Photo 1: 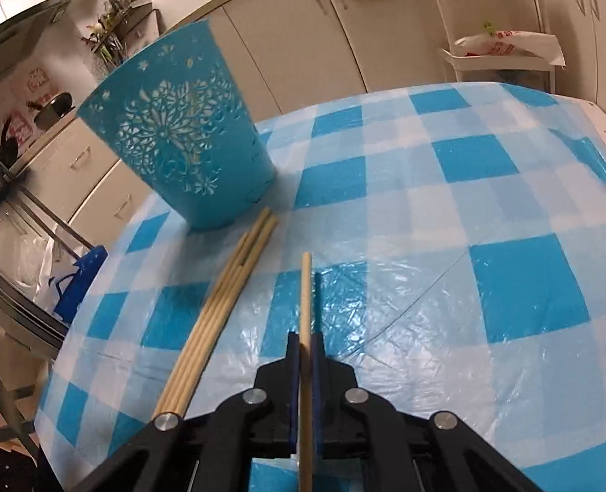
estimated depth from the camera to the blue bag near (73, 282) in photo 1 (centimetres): 55
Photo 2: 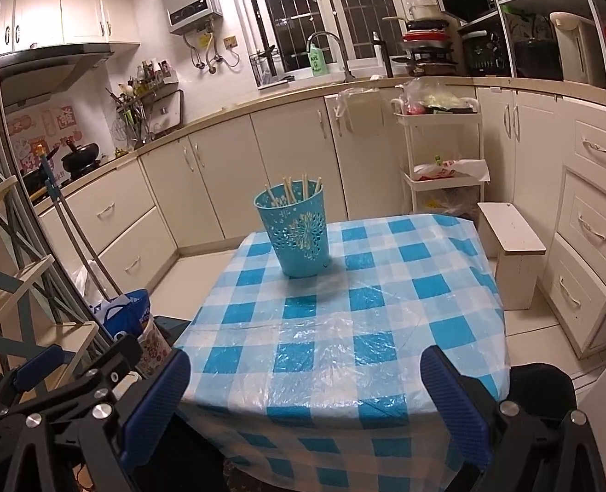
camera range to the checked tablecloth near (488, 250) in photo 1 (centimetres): 13
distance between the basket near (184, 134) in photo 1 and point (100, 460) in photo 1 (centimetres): 25
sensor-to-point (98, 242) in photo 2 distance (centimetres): 111
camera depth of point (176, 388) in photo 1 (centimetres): 14
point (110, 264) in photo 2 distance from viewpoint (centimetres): 117
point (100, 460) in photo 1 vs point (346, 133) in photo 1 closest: point (100, 460) in photo 1
